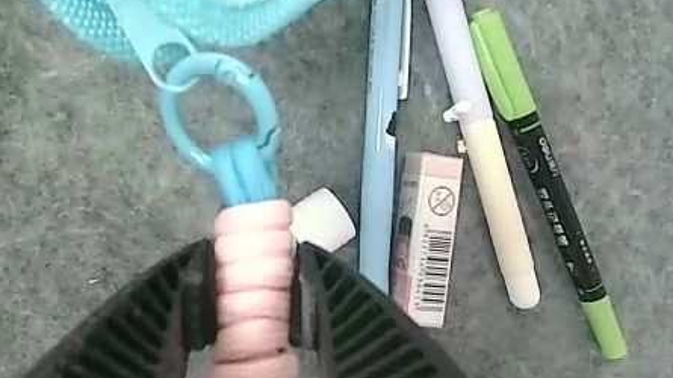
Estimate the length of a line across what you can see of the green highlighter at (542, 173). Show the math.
True span ≈ 14.3 cm
Endpoints: (478, 12), (617, 359)
Span in pixels = √((617 − 478)² + (359 − 12)²) = 374 px
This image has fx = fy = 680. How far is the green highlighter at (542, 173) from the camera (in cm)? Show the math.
Distance = focal length × true span / span in pixels = 680 × 14.3 / 374 = 26.0 cm
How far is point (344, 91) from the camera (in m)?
0.237
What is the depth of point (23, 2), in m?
0.211
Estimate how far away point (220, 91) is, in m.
0.226
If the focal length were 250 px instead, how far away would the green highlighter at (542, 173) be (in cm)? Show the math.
Distance = focal length × true span / span in pixels = 250 × 14.3 / 374 = 9.6 cm
